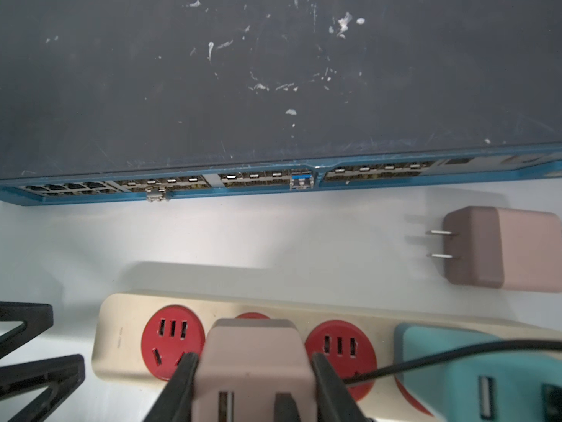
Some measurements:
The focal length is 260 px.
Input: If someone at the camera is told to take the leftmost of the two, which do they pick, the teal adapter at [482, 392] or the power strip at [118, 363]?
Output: The power strip.
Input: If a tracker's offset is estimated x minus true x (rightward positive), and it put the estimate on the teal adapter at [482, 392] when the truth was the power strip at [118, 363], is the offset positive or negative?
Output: Positive.
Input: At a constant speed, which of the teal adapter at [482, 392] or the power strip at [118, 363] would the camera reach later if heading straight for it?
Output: The power strip.
